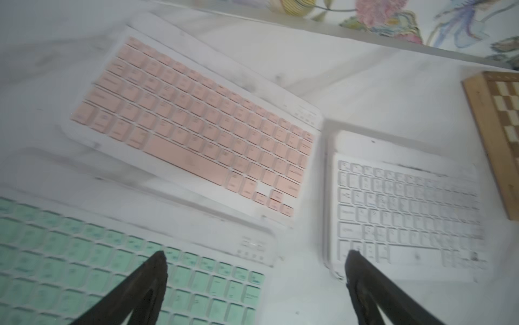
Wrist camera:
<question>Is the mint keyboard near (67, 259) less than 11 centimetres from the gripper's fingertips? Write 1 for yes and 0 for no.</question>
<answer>0</answer>
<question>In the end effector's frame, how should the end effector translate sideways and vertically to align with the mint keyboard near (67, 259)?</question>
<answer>15.4 centimetres left, 4.6 centimetres down</answer>
